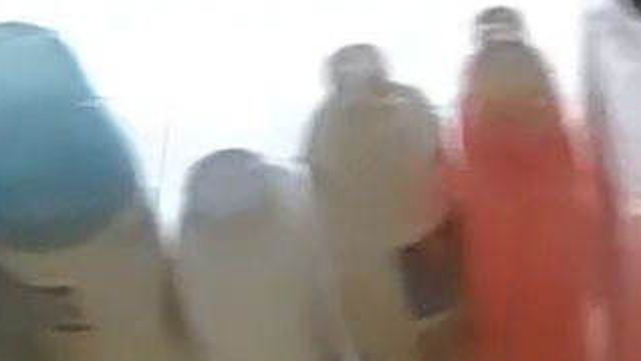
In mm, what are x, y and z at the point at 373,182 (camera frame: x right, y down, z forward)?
(16, 1, 490)

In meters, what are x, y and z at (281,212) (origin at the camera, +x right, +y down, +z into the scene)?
(-0.012, 0.010, 0.511)

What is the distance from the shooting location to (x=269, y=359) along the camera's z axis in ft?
1.829

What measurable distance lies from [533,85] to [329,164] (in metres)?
0.067

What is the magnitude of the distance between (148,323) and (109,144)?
0.071 m

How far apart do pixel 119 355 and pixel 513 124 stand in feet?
0.568

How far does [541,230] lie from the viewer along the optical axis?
49.5cm

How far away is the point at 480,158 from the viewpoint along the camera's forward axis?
477 mm

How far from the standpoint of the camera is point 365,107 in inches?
18.79

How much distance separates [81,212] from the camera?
51.2 cm

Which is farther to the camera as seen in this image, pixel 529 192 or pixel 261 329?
pixel 261 329

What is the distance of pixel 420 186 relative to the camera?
49.1cm

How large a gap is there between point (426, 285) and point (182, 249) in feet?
0.257

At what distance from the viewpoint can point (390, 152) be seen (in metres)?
0.486

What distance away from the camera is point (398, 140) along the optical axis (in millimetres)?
485

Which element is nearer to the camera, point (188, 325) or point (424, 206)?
point (424, 206)

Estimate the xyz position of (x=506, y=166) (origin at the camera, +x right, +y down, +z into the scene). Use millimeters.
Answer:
(56, -4, 478)

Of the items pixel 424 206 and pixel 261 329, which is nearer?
pixel 424 206

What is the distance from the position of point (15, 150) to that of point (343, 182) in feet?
0.324

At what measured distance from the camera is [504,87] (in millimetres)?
465

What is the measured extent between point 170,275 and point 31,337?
6.3cm
